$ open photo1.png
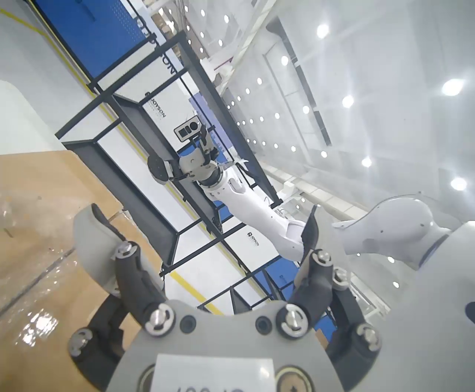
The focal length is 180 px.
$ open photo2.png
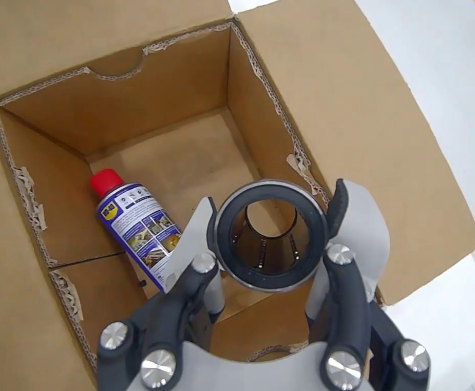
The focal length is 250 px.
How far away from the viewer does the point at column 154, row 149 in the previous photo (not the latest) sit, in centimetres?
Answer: 72.0cm.
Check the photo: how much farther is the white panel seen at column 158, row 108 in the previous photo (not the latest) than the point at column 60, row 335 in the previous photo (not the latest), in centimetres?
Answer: That's about 239.5cm.
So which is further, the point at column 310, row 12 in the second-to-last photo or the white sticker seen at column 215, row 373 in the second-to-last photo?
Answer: The point at column 310, row 12 in the second-to-last photo is farther.
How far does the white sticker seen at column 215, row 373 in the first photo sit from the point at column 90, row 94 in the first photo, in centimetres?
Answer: The distance is about 320.7cm.
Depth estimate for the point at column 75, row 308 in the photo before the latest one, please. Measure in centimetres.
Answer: The depth is 15.7cm.
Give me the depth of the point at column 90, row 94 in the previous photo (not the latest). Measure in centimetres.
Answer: 225.0cm from the camera.
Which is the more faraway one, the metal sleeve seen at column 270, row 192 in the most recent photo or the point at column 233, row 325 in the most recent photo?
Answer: That's the point at column 233, row 325 in the most recent photo.
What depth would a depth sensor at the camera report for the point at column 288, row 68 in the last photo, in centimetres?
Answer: Roughly 22.5cm from the viewpoint.
